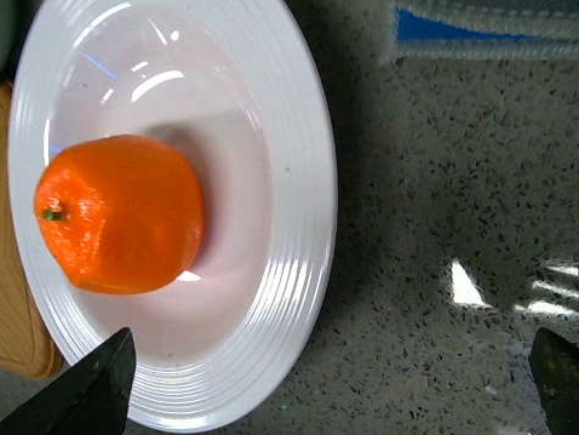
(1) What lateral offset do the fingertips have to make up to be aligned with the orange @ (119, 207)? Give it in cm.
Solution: Left by 7.2cm.
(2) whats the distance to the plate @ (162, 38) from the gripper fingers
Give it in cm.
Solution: 17.3cm.
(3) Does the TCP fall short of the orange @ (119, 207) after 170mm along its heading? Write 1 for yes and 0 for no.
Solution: 0
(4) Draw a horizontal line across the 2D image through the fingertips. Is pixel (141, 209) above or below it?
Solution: Above.
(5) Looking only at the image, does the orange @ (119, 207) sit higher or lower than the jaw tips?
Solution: Higher.
